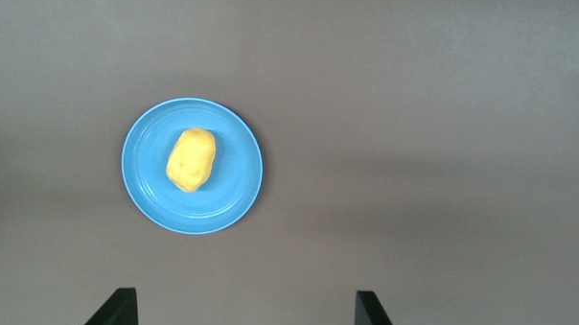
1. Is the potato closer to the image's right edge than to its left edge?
no
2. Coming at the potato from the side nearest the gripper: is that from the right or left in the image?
right
